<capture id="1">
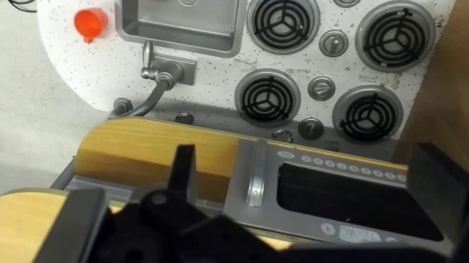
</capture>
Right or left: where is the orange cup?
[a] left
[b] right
a

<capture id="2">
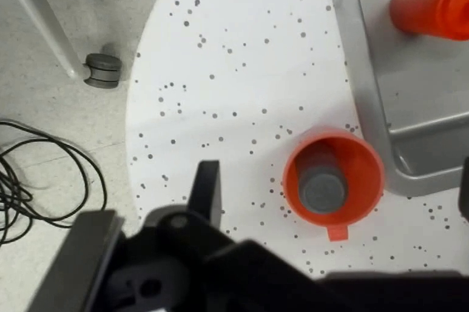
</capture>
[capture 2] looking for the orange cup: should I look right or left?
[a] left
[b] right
b

